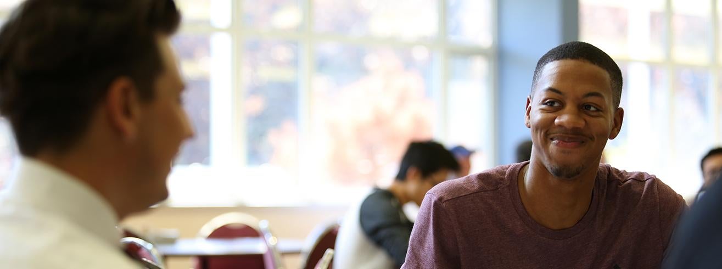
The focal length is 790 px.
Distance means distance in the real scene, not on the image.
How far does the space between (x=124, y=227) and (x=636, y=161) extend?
20.5ft

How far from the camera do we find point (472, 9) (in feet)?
26.1

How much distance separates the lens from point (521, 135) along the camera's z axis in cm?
771

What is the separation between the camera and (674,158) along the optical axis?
29.6 feet

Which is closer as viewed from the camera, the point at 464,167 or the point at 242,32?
the point at 464,167

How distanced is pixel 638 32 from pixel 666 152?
55.7 inches

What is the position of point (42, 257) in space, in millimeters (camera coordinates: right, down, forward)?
(-277, 107, 689)

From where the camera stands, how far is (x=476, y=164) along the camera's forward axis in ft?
26.2

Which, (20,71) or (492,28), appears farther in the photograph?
(492,28)

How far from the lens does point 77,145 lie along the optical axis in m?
0.79

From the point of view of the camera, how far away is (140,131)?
82 cm

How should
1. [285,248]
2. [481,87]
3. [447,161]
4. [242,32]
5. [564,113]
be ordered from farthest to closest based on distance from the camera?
[481,87] > [242,32] > [285,248] > [447,161] > [564,113]

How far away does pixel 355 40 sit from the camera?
24.1 ft

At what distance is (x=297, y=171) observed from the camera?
7090 millimetres

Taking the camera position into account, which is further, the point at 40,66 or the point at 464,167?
the point at 464,167

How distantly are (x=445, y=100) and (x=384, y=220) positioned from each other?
16.2ft

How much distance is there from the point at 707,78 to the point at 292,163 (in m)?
5.25

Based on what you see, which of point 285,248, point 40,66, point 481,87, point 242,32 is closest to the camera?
point 40,66

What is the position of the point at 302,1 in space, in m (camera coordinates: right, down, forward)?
(-0.52, -1.20, 7.12)

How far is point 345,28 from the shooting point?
734 cm

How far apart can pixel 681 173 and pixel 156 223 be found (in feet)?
19.5

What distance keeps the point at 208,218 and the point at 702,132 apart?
6.02 meters

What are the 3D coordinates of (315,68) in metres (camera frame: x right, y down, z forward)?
(-0.41, -0.60, 7.21)
